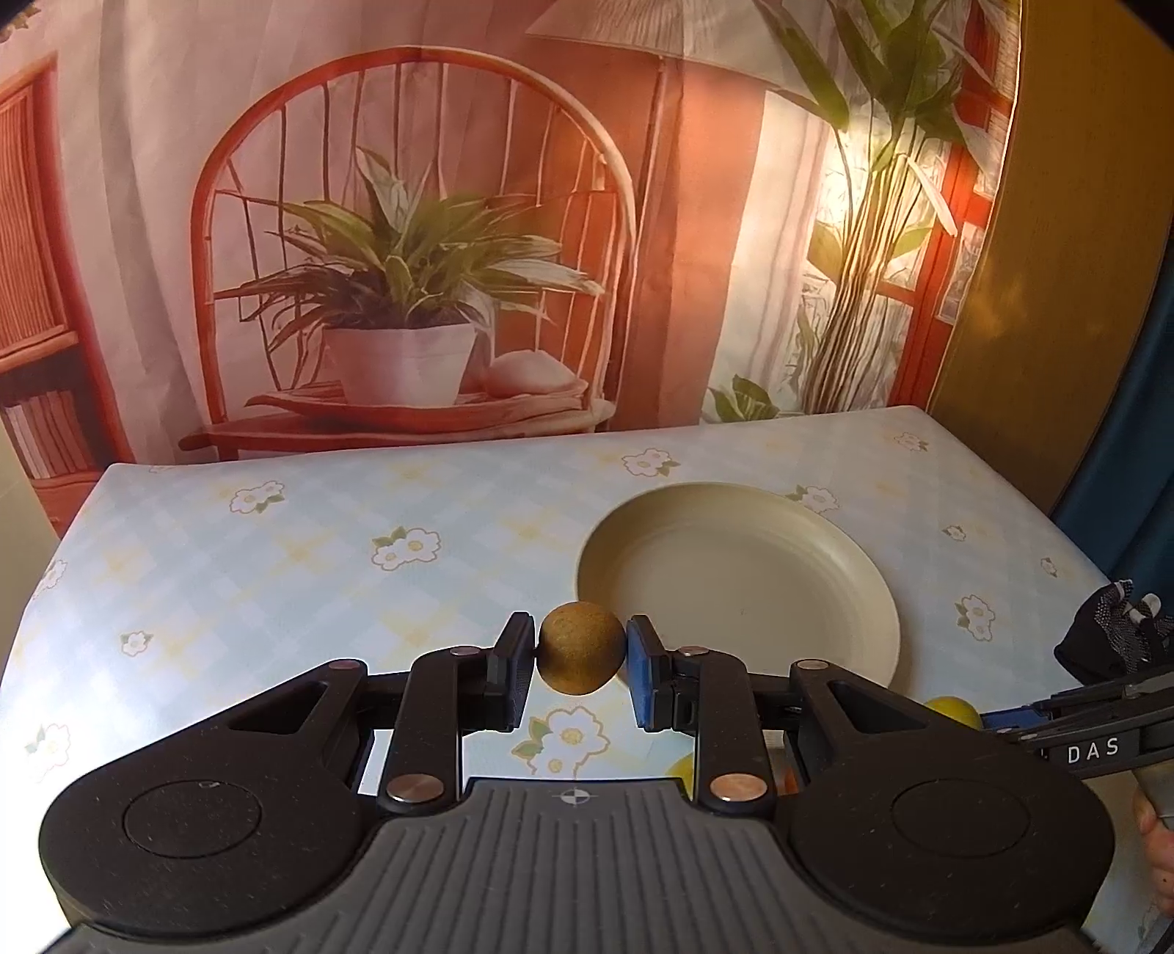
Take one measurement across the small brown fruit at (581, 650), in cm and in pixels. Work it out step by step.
Physical size ≈ 2.5 cm
Edge pixels: (581, 601), (581, 695)
Apparent size = 695 − 601 = 94 px
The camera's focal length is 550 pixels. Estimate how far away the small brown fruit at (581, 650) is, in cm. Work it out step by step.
Depth = focal length × physical size ÷ apparent size = 550 × 2.5 ÷ 94 = 14.6 cm
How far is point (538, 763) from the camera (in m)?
0.238
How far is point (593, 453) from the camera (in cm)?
44.7
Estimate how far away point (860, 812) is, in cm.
5.0
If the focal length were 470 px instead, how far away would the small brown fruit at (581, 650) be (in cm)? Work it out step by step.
Depth = focal length × physical size ÷ apparent size = 470 × 2.5 ÷ 94 = 12.5 cm
